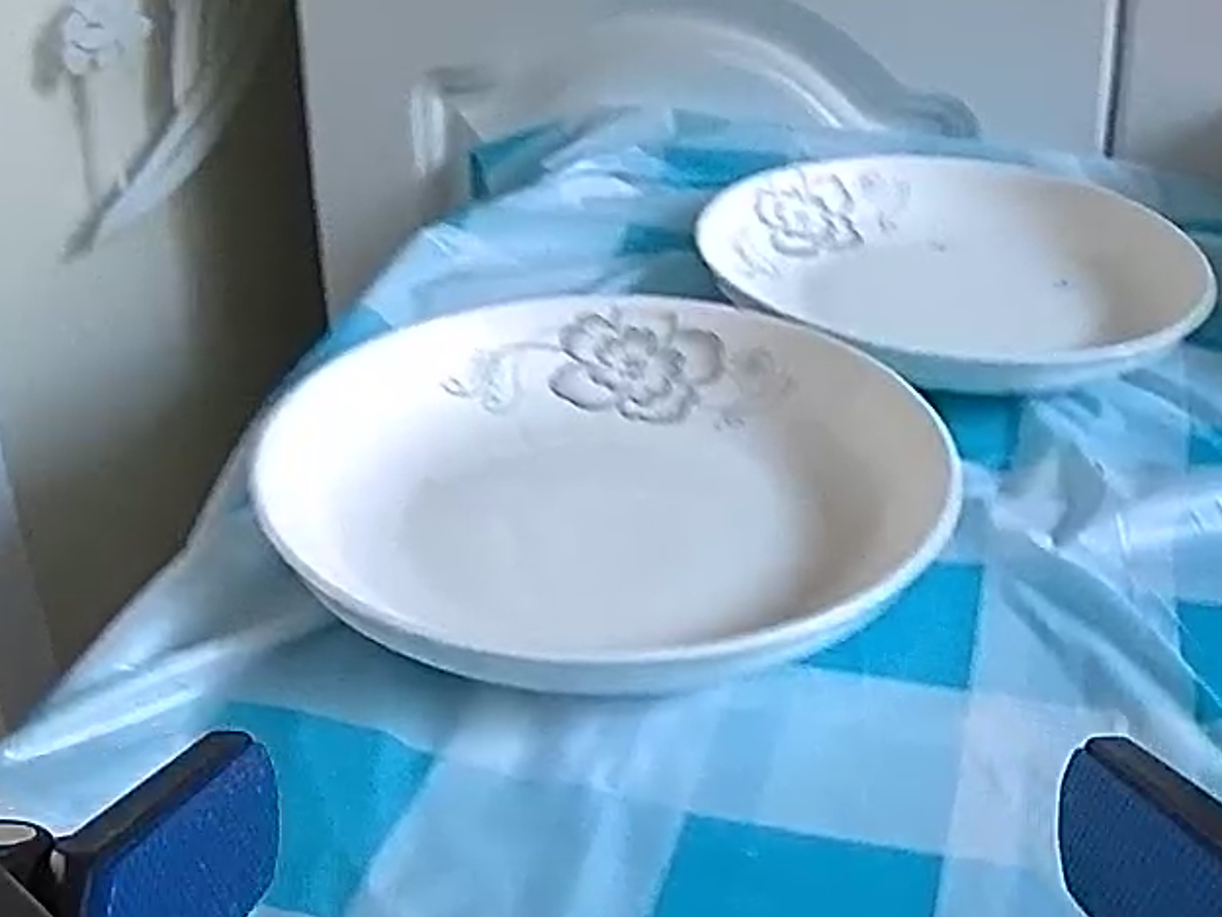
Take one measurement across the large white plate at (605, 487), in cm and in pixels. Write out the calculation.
True size ~ 16.8 cm
Edge pixels: (251, 496), (962, 496)
Size in the image = 962 - 251 = 711 px
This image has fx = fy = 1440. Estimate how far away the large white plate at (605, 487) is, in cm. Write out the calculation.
Depth = focal length * true size / size in the image = 1440 * 16.8 / 711 = 34.0 cm
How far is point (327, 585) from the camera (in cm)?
30.0
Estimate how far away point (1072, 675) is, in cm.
31.6
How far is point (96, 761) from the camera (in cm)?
27.4
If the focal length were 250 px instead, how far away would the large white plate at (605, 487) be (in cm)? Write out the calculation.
Depth = focal length * true size / size in the image = 250 * 16.8 / 711 = 5.9 cm
